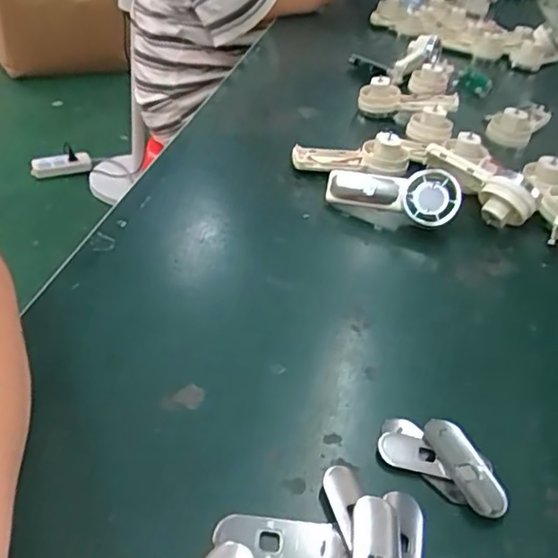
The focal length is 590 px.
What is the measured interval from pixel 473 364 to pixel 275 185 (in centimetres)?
20.7

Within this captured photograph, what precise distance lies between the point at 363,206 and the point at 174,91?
1.965 feet

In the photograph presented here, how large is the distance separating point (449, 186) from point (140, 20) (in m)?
0.709

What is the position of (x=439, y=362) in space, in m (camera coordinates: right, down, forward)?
(0.087, 0.045, 0.322)

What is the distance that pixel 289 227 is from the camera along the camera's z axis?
1.346 feet

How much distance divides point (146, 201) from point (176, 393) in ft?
0.578

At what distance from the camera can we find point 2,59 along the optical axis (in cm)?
202.2

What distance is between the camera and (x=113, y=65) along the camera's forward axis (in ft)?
5.764

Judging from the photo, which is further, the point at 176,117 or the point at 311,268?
the point at 176,117

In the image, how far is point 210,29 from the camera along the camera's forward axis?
811mm

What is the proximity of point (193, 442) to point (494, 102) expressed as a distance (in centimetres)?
55.4

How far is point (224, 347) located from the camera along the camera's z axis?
0.316 metres

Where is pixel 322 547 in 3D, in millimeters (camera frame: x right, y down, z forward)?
(17, 106, 235)

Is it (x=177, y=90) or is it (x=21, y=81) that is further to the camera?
(x=21, y=81)

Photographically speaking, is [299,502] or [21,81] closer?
[299,502]

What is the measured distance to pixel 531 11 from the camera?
103.7cm

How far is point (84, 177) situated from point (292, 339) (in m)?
1.472

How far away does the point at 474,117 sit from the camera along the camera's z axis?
24.25 inches

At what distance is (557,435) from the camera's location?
29.5 centimetres

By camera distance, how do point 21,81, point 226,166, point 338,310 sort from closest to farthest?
point 338,310, point 226,166, point 21,81

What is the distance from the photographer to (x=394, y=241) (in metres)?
0.436

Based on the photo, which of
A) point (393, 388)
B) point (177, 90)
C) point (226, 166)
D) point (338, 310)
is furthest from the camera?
point (177, 90)

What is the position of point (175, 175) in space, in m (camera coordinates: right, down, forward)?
(-0.079, -0.078, 0.449)
